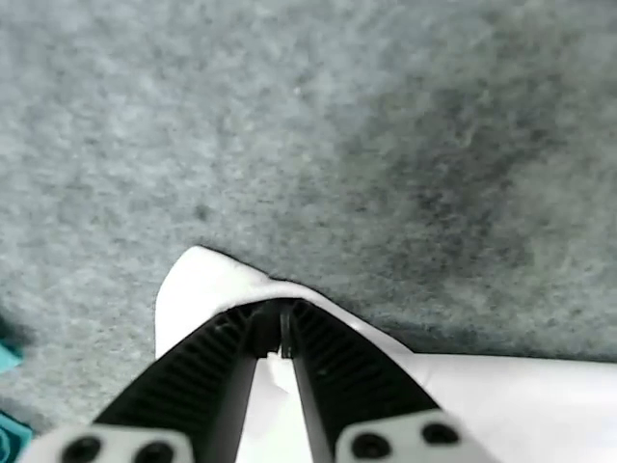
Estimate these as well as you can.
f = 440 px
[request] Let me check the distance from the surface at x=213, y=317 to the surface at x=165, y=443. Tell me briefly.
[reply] Just about 4.2 centimetres.
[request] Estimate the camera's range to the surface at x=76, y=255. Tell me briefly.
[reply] Somewhere near 11.0 centimetres.
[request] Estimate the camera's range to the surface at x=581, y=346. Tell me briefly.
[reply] 12.3 centimetres from the camera.
